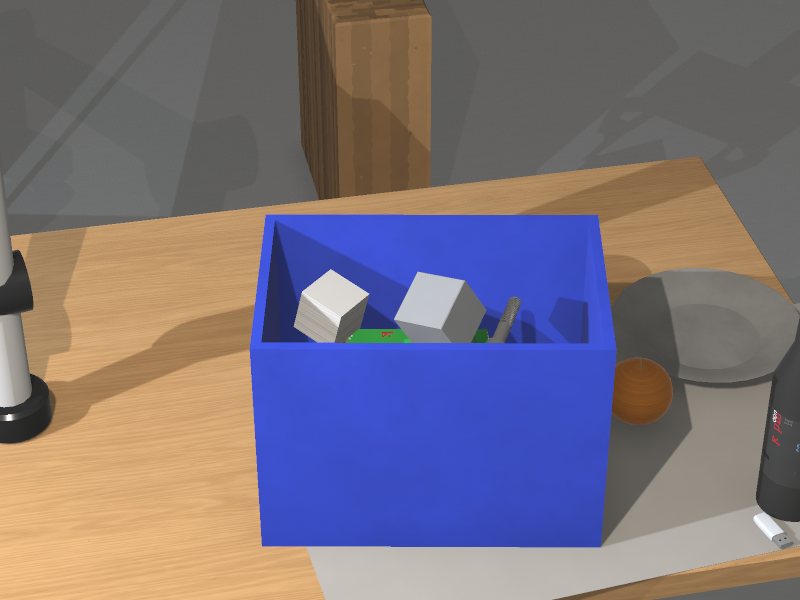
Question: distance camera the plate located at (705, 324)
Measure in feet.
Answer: 6.4 feet

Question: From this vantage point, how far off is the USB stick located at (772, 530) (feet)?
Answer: 5.6 feet

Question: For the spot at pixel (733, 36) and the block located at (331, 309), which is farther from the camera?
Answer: the spot at pixel (733, 36)

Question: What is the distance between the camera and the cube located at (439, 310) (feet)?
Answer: 5.3 feet

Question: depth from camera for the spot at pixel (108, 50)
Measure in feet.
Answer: 13.4 feet

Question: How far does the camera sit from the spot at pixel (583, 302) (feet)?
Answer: 5.8 feet

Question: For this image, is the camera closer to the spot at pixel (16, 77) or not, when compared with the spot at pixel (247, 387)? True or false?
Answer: false

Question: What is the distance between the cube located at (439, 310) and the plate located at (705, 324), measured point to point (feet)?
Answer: 1.4 feet

